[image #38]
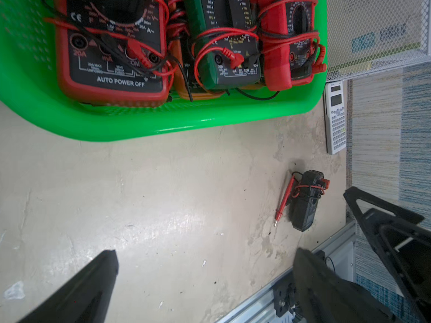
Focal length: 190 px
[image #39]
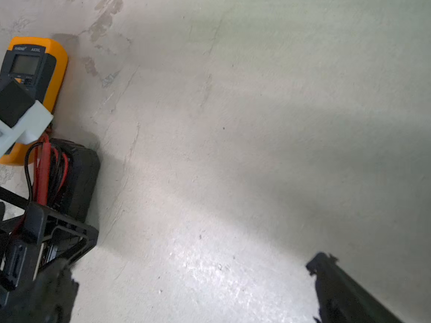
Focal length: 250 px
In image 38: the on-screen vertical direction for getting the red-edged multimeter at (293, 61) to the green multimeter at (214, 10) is up
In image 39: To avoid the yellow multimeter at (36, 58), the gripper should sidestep right.
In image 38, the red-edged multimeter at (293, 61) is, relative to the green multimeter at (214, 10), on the right.
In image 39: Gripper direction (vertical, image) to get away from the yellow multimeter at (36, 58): down.
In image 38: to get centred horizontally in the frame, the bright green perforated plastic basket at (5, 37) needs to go right.
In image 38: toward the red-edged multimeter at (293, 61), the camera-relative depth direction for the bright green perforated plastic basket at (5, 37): farther
